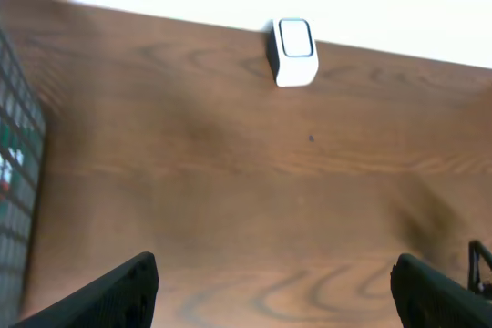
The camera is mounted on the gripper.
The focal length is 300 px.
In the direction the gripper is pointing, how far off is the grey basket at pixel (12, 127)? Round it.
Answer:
~24 centimetres
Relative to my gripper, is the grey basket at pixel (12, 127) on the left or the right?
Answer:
Left
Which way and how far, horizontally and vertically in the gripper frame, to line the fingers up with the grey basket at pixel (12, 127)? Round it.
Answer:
Left by 30 centimetres and down by 4 centimetres
